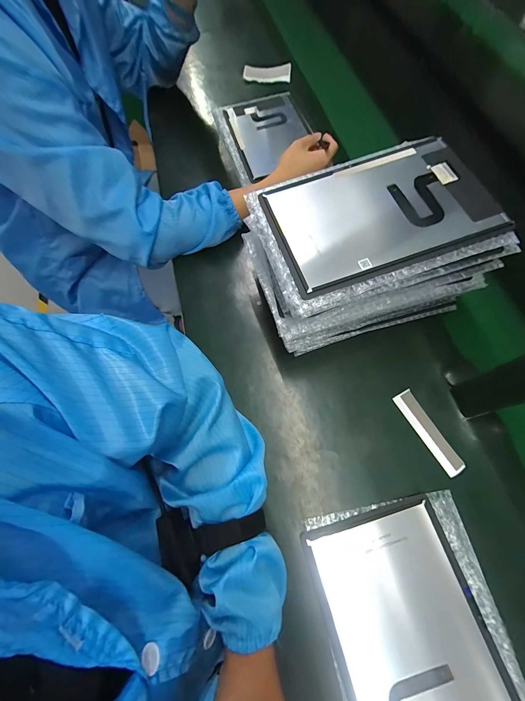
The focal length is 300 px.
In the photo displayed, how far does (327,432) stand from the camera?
1.310ft

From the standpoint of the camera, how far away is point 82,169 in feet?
1.184

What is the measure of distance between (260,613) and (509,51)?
4.992ft

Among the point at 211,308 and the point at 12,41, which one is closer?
the point at 12,41

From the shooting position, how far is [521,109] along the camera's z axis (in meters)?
1.006

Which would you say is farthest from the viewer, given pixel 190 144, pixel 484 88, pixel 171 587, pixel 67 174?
pixel 484 88

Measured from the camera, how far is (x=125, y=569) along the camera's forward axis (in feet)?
0.717

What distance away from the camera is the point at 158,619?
0.250 metres

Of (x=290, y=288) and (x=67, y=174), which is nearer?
(x=290, y=288)

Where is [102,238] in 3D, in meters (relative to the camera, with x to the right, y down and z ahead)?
(-0.232, -0.162, 0.429)

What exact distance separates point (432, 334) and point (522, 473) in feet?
0.658

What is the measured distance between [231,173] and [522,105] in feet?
3.732

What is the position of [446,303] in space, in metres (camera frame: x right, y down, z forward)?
(0.271, -0.069, 0.437)

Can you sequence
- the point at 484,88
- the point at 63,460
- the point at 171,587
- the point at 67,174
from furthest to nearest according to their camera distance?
1. the point at 484,88
2. the point at 67,174
3. the point at 171,587
4. the point at 63,460

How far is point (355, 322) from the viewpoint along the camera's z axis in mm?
410

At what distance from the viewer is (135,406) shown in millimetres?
234

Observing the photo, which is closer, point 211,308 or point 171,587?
point 171,587

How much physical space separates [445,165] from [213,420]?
1.303ft

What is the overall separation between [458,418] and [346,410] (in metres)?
0.148

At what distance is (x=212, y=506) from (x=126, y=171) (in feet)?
1.417

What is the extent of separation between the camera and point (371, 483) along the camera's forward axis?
37.1 centimetres

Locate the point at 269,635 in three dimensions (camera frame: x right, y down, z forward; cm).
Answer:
(0.6, 25.0, 26.0)

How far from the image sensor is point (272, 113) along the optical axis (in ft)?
1.925
